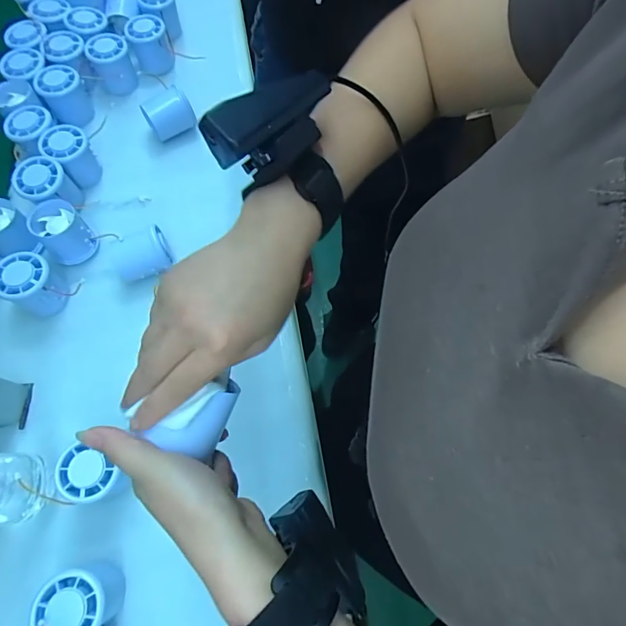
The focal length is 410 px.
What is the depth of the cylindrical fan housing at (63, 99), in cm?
56.9
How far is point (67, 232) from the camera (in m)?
0.462
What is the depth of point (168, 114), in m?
0.532
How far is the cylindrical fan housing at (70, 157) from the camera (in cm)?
52.3
